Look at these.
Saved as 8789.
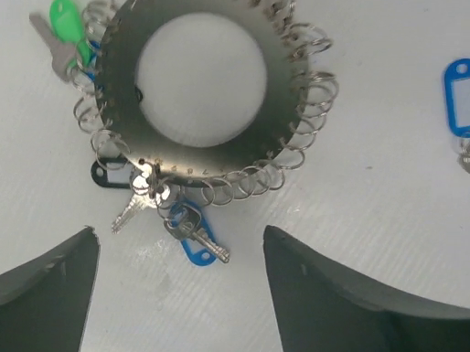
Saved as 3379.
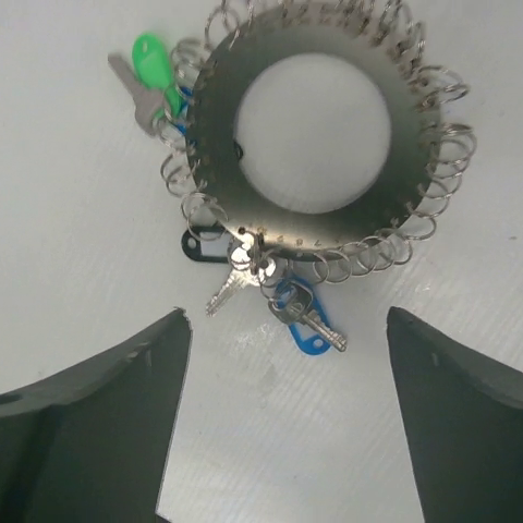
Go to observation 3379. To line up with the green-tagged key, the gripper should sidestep left.
